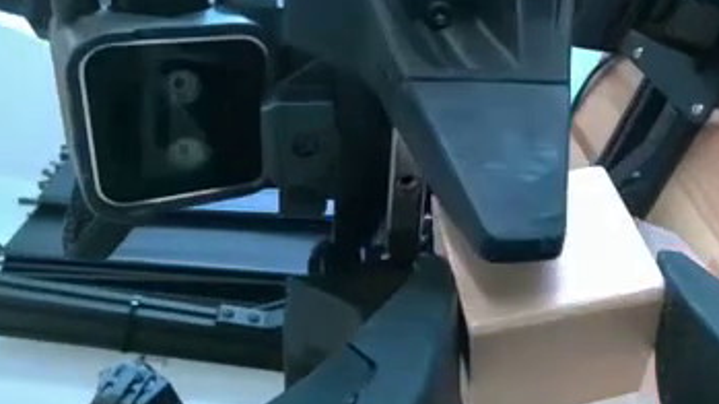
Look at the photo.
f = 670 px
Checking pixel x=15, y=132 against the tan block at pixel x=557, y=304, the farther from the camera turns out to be pixel x=15, y=132.
